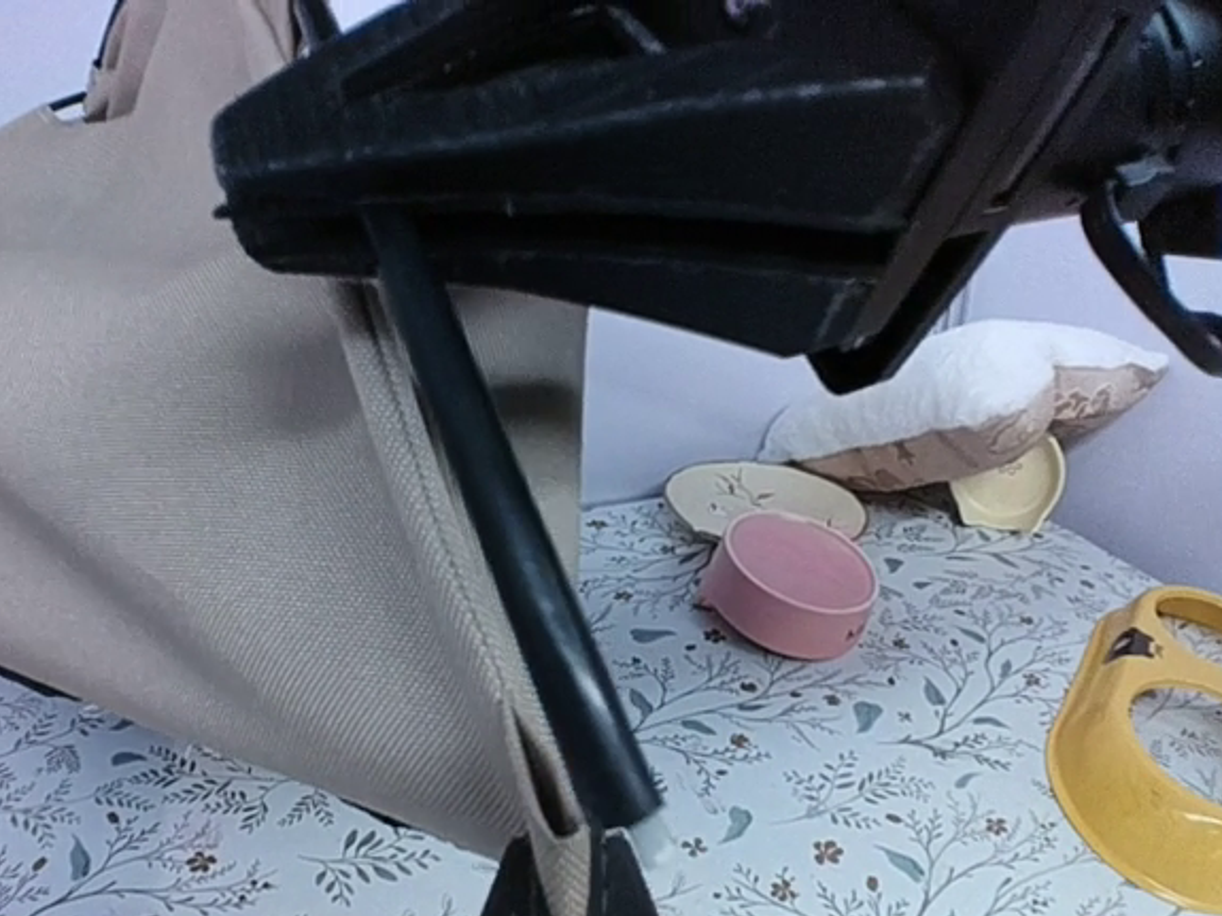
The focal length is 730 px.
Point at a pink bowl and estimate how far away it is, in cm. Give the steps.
Location: (789, 583)
Edge pixels: (718, 549), (867, 623)
Apparent span = √((867 − 718)² + (623 − 549)²) = 166 px
Physical span ≈ 11.7 cm
Distance = focal length × physical span / apparent span = 730 × 11.7 / 166 = 51.5 cm
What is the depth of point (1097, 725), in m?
0.345
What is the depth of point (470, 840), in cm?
9.5
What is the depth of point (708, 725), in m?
0.412
